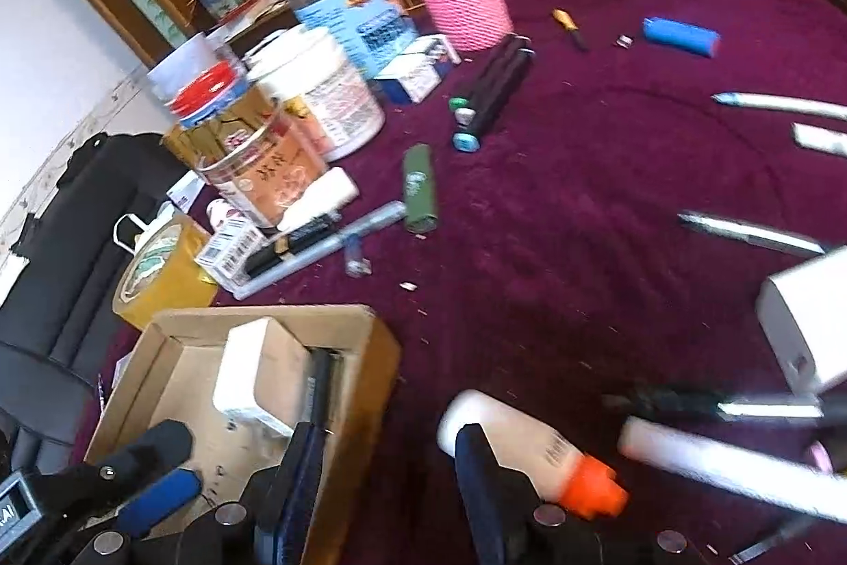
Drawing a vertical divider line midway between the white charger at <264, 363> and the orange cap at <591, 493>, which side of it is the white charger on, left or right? left
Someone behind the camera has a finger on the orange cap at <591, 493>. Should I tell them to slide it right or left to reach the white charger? left
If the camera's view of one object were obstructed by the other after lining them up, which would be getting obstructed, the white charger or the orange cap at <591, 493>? the white charger
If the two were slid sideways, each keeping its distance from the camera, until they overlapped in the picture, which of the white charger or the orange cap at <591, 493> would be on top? the orange cap
